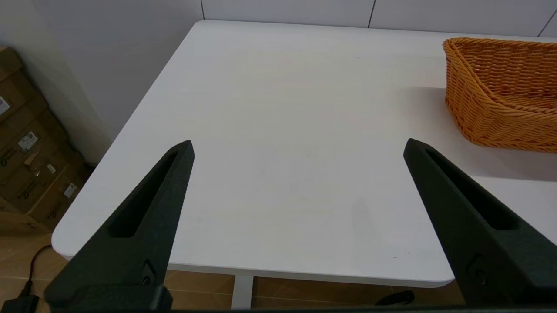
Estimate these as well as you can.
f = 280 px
closer to camera: point 419,135 or the white table leg at 243,291?
Answer: point 419,135
what's the real distance the white table leg at 243,291 to point 347,52
[inches] Just the number.
Answer: 28.8
Point 507,48: more than 8 inches from the lens or not? True or false?
Answer: true
Would you say point 37,177 sits under 20 inches away from the camera? True or false?
Answer: false
How far is point 512,201 from me, looking through this camera? [inches] Just the number.
Answer: 13.9
